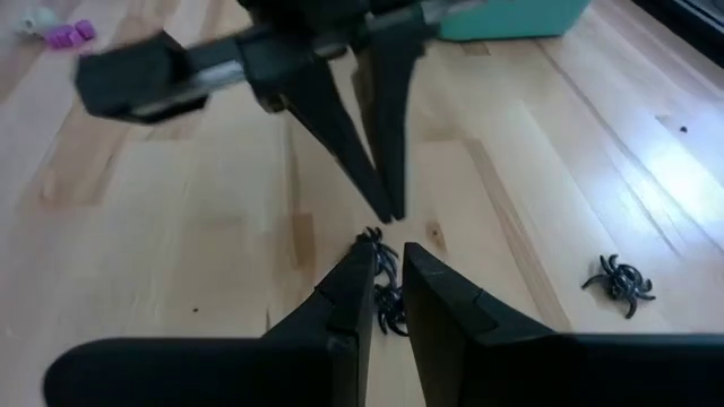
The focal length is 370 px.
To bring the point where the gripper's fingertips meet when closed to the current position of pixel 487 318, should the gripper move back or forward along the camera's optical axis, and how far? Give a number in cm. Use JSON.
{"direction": "back", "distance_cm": 4.5}

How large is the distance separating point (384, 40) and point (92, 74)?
102mm

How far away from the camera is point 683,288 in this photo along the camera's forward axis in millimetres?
170

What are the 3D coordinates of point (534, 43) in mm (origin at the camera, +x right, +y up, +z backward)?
(151, 134, -310)

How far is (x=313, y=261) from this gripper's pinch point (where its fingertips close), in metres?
0.072

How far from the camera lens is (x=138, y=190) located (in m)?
0.197

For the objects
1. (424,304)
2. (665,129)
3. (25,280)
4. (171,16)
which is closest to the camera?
(424,304)

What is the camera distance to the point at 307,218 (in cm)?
18.9

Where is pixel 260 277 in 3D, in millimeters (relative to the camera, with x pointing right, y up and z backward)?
(-44, -35, -168)

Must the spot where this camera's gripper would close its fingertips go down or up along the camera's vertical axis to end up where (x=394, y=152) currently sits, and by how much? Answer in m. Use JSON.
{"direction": "up", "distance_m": 0.039}

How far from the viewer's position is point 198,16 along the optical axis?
0.322m

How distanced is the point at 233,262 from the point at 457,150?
0.143 m

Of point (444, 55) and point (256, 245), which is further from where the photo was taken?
point (444, 55)

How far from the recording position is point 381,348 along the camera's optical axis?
14.9 cm

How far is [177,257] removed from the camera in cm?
17.3

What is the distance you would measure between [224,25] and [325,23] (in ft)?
0.743

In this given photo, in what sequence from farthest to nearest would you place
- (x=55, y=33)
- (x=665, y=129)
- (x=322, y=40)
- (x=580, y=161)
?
(x=55, y=33) → (x=665, y=129) → (x=580, y=161) → (x=322, y=40)

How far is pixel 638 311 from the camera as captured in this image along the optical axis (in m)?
0.163

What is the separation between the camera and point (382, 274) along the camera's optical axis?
169 millimetres

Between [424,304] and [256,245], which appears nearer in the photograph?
[424,304]

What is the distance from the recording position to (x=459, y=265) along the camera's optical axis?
0.175 meters

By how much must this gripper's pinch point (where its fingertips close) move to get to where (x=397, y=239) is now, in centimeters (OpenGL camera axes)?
(0.9, 0.0, -7.4)

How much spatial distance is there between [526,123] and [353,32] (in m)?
0.153

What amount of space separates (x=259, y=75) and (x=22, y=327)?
143mm

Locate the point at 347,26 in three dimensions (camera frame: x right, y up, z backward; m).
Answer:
(-0.004, 0.066, -0.138)

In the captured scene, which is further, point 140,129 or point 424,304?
point 140,129

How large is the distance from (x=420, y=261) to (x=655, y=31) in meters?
0.391
